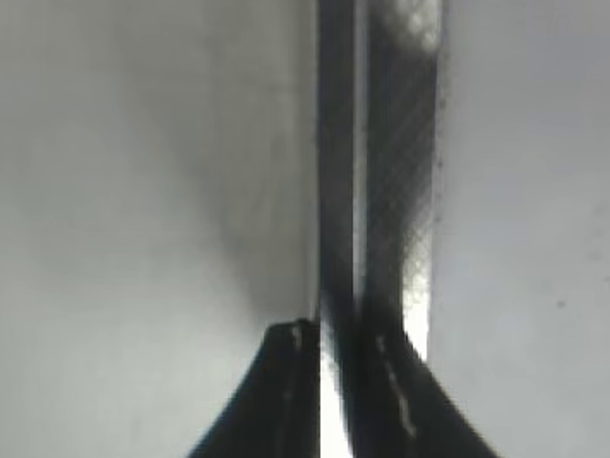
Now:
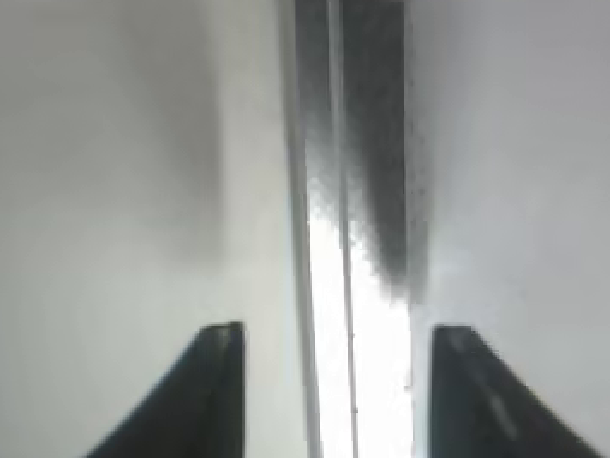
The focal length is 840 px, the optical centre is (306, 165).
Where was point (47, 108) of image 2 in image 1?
[5, 75]
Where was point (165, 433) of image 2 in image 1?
on the gripper
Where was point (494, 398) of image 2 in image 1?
on the gripper
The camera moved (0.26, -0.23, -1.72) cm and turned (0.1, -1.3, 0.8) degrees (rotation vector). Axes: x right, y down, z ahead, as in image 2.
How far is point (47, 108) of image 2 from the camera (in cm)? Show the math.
Match in image 1: (5, 75)
Lens distortion: small
With the camera's turn undone = (5, 75) rotated by (-0.1, 1.3, -0.8) degrees = (25, 81)
Disparity in y = 81 − 108 = -27 px
Pixels from centre = 81 − 165 = -84 px
Depth = (focal length × move down − pixels from centre × move ahead) ÷ disparity = (840 × (-0.23) − (-84) × (-1.72)) ÷ (-27) = (-193.2 − 144.48) ÷ (-27) = -337.68 ÷ (-27) = 12.5 cm
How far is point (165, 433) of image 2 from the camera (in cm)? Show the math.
Match in image 1: it moves with the camera, so can't triangulate
Estimated depth ≈ 8.7 cm
